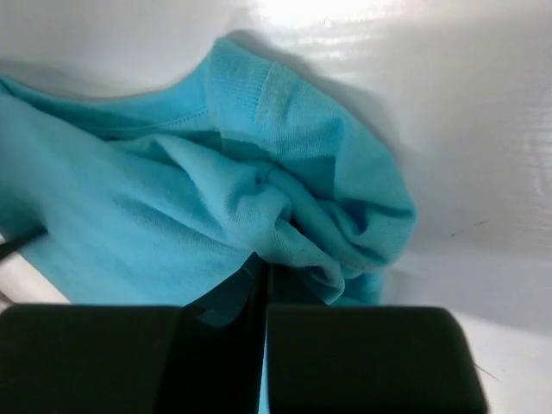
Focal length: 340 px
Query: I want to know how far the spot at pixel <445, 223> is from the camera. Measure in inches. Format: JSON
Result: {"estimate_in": 4.4}
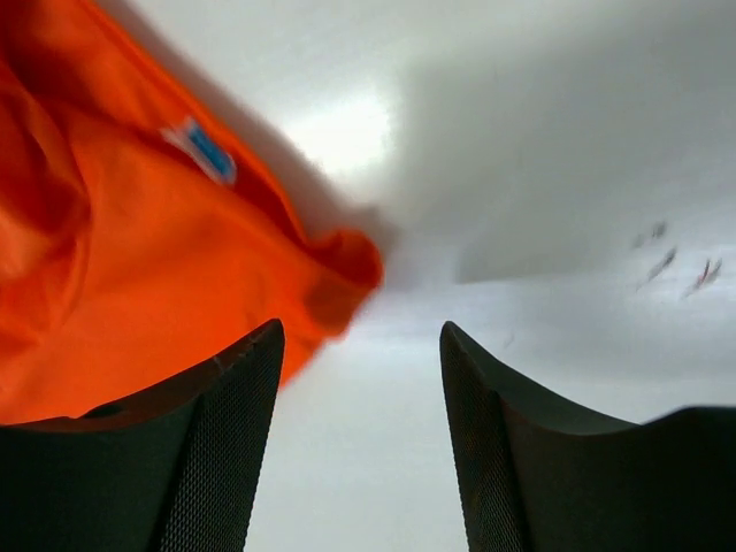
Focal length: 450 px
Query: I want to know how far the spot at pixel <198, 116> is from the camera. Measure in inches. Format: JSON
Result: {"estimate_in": 6.1}
